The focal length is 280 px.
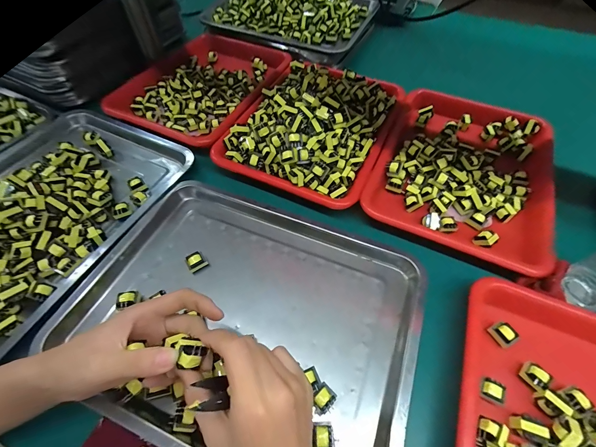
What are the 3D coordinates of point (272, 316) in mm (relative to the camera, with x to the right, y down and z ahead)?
(-33, 117, 352)

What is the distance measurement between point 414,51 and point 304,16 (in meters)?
0.322

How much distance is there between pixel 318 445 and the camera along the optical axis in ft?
0.857

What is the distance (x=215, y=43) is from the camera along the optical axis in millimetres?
642

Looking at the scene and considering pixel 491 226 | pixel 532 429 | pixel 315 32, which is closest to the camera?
pixel 532 429

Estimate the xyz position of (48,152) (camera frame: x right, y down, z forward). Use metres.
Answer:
(-0.416, -0.119, 0.468)

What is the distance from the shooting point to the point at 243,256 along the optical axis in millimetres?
395

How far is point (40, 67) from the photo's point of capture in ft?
1.593

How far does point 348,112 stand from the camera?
17.28 inches

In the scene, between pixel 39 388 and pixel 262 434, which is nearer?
pixel 262 434

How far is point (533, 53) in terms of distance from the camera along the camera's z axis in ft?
2.575

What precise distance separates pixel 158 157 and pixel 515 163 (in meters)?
0.620

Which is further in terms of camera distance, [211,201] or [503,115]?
[503,115]

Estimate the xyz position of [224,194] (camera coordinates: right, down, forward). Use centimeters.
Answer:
(-11.7, -4.7, 44.2)

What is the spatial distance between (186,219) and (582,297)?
53.1 cm

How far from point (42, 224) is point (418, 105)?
62.9 centimetres

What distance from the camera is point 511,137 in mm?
493

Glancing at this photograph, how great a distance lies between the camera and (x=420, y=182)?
447mm

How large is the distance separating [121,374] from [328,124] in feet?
1.279

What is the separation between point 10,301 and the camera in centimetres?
32.4

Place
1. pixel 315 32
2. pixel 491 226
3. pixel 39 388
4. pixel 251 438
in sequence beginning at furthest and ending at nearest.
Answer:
pixel 315 32 > pixel 491 226 > pixel 39 388 > pixel 251 438

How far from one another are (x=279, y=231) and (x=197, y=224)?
122 mm

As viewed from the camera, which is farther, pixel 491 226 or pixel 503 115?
pixel 503 115
